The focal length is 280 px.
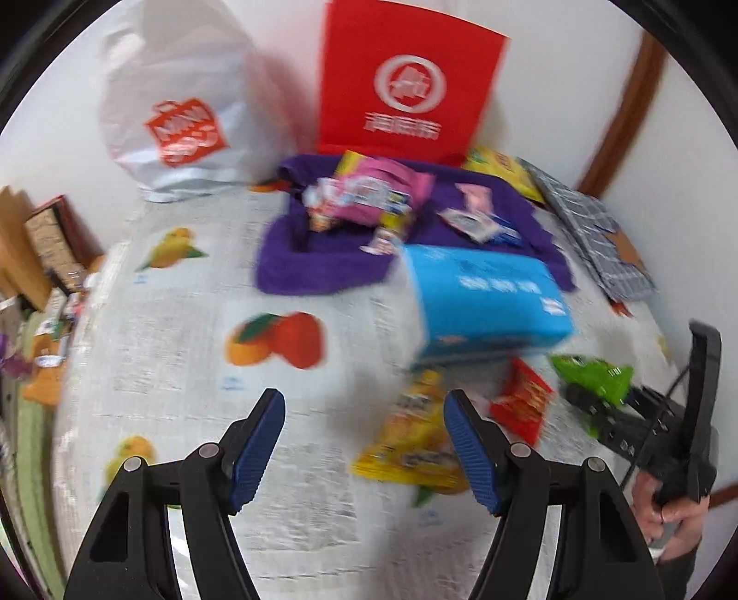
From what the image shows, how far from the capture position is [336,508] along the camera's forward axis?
0.506 feet

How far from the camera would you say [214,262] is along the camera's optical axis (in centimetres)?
25.6

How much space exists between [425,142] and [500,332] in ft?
0.986

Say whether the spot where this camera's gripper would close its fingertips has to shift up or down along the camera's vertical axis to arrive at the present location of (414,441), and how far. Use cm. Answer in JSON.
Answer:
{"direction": "down", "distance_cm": 3.6}

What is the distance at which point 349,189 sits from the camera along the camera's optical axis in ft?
0.766

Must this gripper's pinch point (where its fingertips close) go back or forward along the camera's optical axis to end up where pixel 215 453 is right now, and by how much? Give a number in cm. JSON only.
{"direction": "back", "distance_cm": 6.1}

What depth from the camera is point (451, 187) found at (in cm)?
38.0

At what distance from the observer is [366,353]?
22.5 centimetres

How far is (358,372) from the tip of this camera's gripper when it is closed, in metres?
0.085

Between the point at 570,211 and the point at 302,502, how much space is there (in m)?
0.533

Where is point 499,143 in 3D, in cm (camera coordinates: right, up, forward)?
(27.5, 36.1, 44.7)

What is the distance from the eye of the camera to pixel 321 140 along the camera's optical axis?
32.4 cm

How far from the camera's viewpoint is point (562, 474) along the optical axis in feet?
0.205

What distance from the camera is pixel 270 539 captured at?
135 millimetres

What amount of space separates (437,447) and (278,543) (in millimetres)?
122

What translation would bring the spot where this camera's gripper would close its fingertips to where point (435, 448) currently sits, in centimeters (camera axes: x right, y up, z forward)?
(4.3, -4.3, 2.6)

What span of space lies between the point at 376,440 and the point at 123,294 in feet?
0.949

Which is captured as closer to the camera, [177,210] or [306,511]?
[306,511]

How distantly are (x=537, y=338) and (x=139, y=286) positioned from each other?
38.2cm

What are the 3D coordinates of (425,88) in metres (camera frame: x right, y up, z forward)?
(0.078, 0.298, 0.267)

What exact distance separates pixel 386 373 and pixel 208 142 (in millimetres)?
324

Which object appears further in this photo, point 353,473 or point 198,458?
point 353,473

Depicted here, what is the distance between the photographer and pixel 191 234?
275mm

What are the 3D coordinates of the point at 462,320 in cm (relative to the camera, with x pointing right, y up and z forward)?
(6.7, 0.0, 18.4)

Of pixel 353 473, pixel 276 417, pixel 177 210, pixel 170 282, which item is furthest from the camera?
pixel 177 210

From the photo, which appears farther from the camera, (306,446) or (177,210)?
(177,210)

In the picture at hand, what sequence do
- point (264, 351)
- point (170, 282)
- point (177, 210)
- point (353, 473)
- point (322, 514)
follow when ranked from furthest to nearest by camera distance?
1. point (177, 210)
2. point (170, 282)
3. point (264, 351)
4. point (353, 473)
5. point (322, 514)
